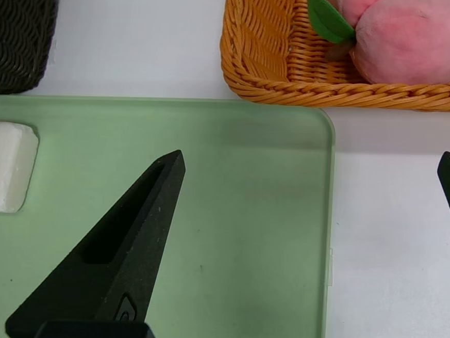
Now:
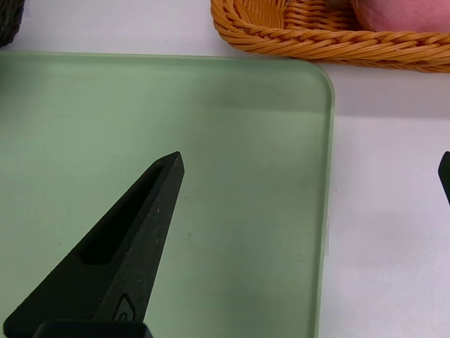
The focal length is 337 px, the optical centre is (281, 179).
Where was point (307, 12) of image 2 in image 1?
[308, 58]
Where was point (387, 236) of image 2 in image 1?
[388, 267]
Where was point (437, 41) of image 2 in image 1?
[426, 92]
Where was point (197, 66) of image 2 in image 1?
[206, 107]
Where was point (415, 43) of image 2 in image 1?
[407, 94]
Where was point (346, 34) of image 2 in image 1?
[343, 86]
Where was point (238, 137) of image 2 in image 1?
[245, 173]
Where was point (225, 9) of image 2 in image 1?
[233, 64]
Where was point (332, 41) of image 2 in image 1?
[331, 93]
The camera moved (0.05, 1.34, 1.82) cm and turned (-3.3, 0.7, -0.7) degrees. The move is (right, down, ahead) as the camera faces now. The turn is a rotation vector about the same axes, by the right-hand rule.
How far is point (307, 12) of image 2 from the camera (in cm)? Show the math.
In image 1: (308, 58)
Lens distortion: small
With the camera's turn undone = (308, 58) rotated by (3.3, -0.7, 0.7) degrees = (306, 36)
Disparity in y = 36 - 12 = 24 px
Pixels from centre = 36 - 179 = -143 px
Depth = (focal length · move down - pixels from centre · move ahead) / disparity = (337 · 1.34 - (-143) · 1.82) / 24 = (451.58 - (-260.26)) / 24 = 711.84 / 24 = 29.7 cm
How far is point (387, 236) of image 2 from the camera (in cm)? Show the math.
In image 1: (388, 267)
Lens distortion: small
With the camera's turn undone = (388, 267) rotated by (3.3, -0.7, 0.7) degrees = (381, 248)
Disparity in y = 248 - 236 = 12 px
Pixels from centre = 248 - 179 = 69 px
Depth = (focal length · move down - pixels from centre · move ahead) / disparity = (337 · 1.34 - 69 · 1.82) / 12 = (451.58 - 125.58) / 12 = 326 / 12 = 27.2 cm
